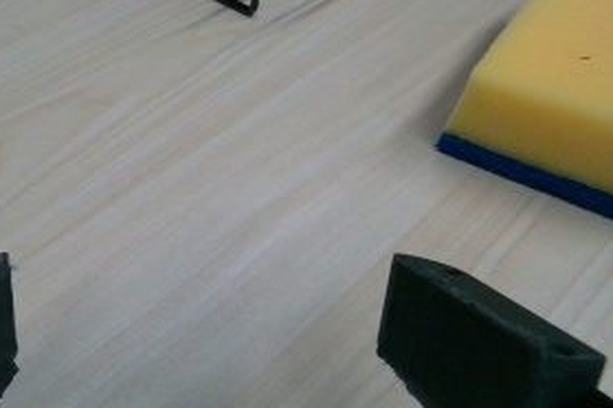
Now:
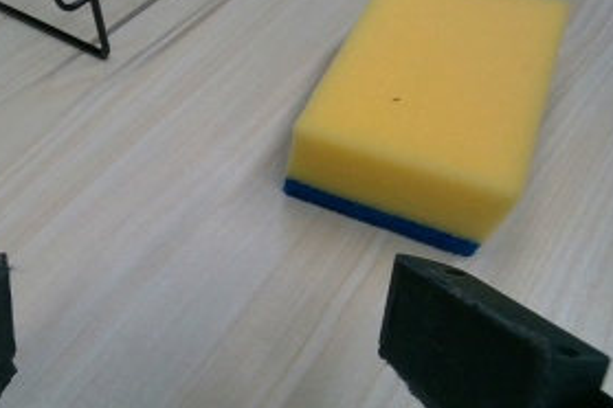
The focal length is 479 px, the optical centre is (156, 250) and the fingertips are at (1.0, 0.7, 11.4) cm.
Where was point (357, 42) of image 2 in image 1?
[540, 4]
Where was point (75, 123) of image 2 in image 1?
[221, 68]
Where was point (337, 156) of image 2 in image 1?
[514, 107]
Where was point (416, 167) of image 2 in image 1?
[607, 121]
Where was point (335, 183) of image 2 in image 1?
[501, 138]
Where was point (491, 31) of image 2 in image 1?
out of view
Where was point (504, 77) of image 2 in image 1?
out of view
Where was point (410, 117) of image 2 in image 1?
[600, 76]
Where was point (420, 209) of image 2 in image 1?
[598, 170]
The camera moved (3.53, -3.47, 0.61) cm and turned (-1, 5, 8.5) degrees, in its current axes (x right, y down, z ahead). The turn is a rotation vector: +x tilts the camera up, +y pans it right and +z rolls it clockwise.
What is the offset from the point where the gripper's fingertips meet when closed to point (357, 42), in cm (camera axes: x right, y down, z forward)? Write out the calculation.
Match in image 1: (540, 4)
Lens distortion: small
With the camera's turn undone = (540, 4) rotated by (1, -5, -8.5) degrees = (441, -40)
Parallax in x = 441 - 357 = 84 px
Pixels from centre = 441 - 156 = 285 px
Depth = (focal length * move right - pixels from centre * move ahead) / parallax = (479 * 3.53 - 285 * 0.61) / 84 = (1690.87 - 173.85) / 84 = 1517.02 / 84 = 18.1 cm
Right of the camera = (x - centre x) * depth / focal length = (357 - 156) * 18.1 / 479 = 7.6 cm
Down from the camera = (y - centre y) * depth / focal length = (42 - 250) * 18.1 / 479 = -7.9 cm
Offset = (right, down, depth) - fingertips = (7.6, -7.9, 18.1) - (1.0, 0.7, 11.4) = (6.6, -8.6, 6.7) cm
Between the fingers? no
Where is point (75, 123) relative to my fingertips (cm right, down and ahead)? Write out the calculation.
Match in image 1: (221, 68)
Lens distortion: small
With the camera's turn undone = (221, 68) rotated by (1, -5, -8.5) degrees = (151, 55)
Parallax in x = 151 - 75 = 76 px
Pixels from centre = 151 - 156 = -5 px
Depth = (focal length * move right - pixels from centre * move ahead) / parallax = (479 * 3.53 - (-5) * 0.61) / 76 = (1690.87 - (-3.05)) / 76 = 1693.92 / 76 = 22.3 cm
Right of the camera = (x - centre x) * depth / focal length = (75 - 156) * 22.3 / 479 = -3.8 cm
Down from the camera = (y - centre y) * depth / focal length = (123 - 250) * 22.3 / 479 = -5.9 cm
Offset = (right, down, depth) - fingertips = (-3.8, -5.9, 22.3) - (1.0, 0.7, 11.4) = (-4.8, -6.6, 10.9) cm
Between the fingers? no
